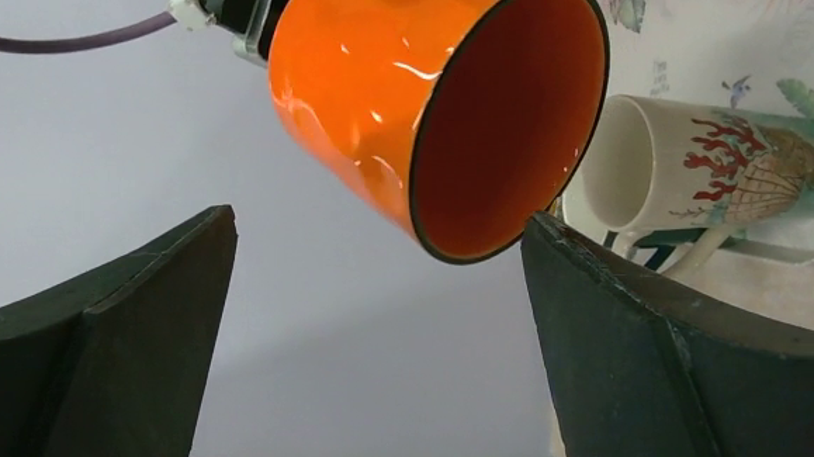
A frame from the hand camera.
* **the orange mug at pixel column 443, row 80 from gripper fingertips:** 4.4 cm
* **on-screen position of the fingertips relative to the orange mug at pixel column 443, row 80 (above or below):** below
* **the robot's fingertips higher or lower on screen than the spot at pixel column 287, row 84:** lower
